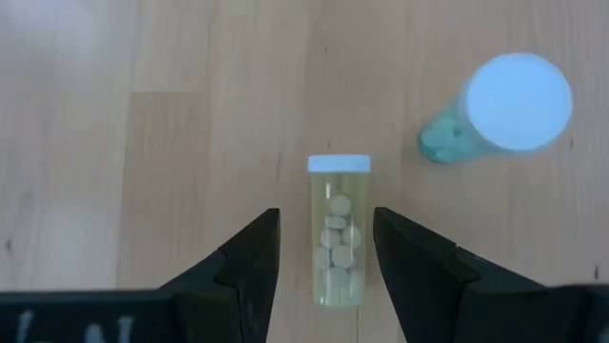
The green bottle at (495, 113) lies at a distance from the yellowish medicine bottle at (340, 232) of about 8.2cm.
